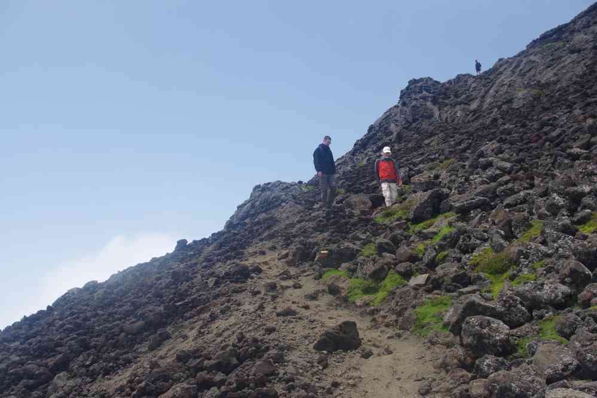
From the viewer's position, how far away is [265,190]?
37938 mm

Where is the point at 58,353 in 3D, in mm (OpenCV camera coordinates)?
(-8698, 5593, 16172)

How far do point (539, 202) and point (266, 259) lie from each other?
12172 millimetres

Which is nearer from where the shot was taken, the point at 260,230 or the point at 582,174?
the point at 582,174

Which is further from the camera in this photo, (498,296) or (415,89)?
(415,89)

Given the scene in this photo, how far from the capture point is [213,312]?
15.1 meters

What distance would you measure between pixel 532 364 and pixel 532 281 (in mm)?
2900

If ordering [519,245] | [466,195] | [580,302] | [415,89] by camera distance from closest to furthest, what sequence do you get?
[580,302] < [519,245] < [466,195] < [415,89]

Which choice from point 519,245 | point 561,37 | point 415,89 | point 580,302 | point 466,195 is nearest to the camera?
point 580,302

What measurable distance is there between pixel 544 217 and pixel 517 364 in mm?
6467

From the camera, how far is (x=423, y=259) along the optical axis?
569 inches

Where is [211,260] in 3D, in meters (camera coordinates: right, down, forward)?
(-4.73, 3.38, 24.39)

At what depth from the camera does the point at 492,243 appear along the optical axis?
509 inches

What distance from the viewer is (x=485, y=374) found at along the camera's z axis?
7.94 metres

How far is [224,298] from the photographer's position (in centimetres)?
1633

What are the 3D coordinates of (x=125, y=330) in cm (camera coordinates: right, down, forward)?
(-629, 478, 1620)

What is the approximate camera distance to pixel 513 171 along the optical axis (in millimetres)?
18172

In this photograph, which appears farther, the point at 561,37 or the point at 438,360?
the point at 561,37

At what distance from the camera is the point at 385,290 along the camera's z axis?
13.9m

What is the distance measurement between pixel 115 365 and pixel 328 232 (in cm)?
1086

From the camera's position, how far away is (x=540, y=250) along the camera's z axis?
1113 cm

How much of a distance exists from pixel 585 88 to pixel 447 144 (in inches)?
340

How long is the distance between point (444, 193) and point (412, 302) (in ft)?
27.1
